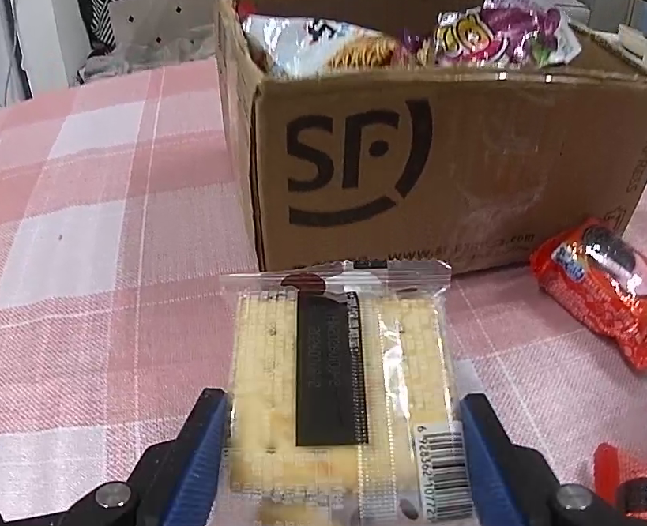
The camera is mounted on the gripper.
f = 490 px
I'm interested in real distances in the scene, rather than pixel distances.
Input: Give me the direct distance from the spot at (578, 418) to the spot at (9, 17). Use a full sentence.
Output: The distance of the spot at (578, 418) from the spot at (9, 17) is about 206.3 cm.
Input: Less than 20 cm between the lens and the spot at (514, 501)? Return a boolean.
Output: True
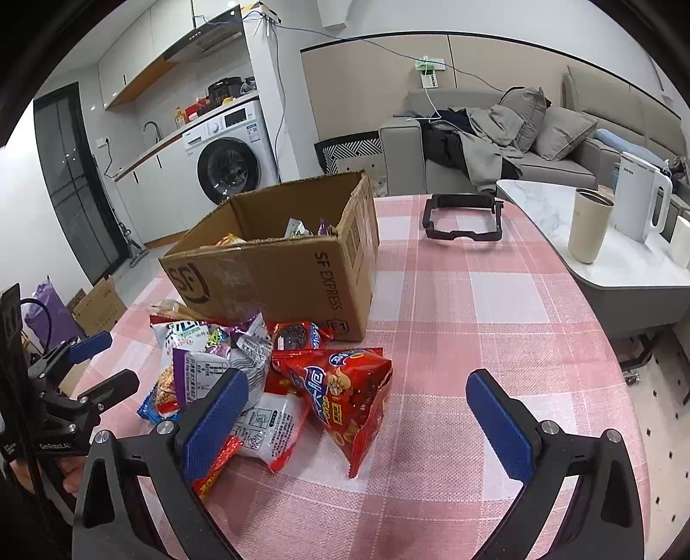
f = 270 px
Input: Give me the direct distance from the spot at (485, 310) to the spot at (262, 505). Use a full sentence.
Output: The distance of the spot at (485, 310) from the spot at (262, 505) is about 28.1 cm.
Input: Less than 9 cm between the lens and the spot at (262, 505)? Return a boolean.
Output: False
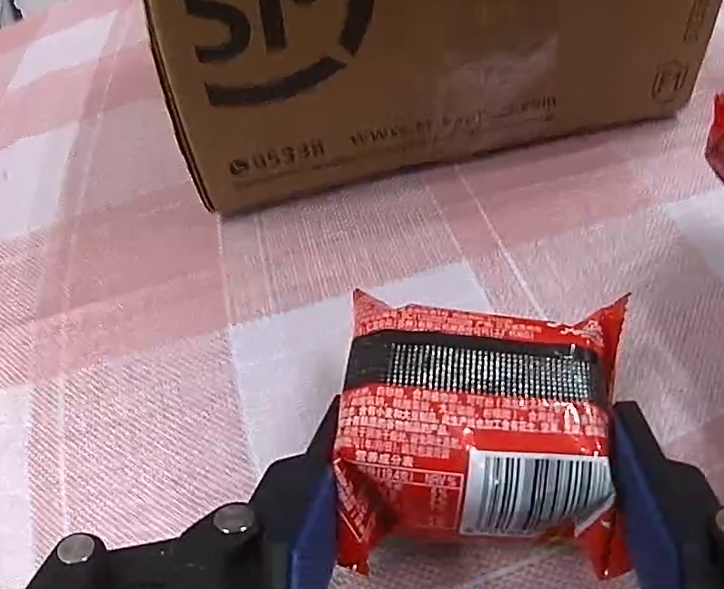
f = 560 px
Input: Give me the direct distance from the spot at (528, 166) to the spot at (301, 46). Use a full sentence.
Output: The distance of the spot at (528, 166) from the spot at (301, 46) is about 12.4 cm.
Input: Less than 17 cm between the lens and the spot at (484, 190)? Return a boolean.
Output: False
